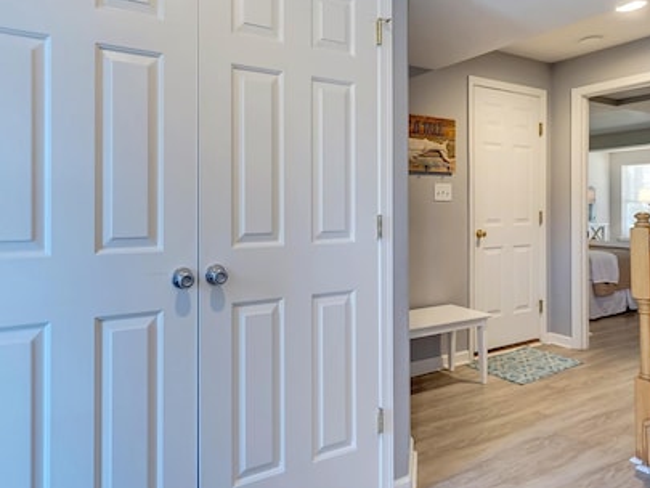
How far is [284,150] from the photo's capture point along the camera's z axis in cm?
164

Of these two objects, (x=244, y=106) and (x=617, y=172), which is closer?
(x=244, y=106)

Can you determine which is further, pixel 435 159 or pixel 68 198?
pixel 435 159

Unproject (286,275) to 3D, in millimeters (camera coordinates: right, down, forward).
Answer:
(-136, 104, 1672)

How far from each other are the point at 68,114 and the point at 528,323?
3962mm

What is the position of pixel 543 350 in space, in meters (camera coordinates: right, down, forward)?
(1.74, 0.85, 4.10)

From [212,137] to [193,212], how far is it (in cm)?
24

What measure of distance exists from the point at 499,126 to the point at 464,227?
0.90 meters

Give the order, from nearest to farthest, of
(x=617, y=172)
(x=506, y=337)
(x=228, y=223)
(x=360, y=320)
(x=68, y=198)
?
(x=68, y=198)
(x=228, y=223)
(x=360, y=320)
(x=506, y=337)
(x=617, y=172)

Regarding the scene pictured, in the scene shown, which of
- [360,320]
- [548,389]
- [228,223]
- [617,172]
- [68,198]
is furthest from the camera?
[617,172]

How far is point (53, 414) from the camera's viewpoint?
1.29 metres

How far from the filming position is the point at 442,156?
3651 mm

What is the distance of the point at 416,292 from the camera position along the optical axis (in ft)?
11.8

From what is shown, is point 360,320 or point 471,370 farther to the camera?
point 471,370

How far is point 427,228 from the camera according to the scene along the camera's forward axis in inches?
142

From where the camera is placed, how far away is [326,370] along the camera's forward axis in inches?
70.4

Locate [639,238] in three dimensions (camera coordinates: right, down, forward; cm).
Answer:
(144, -3, 234)

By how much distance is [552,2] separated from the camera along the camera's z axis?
7.48 feet

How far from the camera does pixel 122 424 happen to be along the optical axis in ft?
4.58

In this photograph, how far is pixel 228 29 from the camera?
1.49 metres

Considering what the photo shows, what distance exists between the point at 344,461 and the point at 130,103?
144 centimetres

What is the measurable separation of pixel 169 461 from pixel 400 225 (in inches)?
45.9

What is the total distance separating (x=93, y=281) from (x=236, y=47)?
84 cm
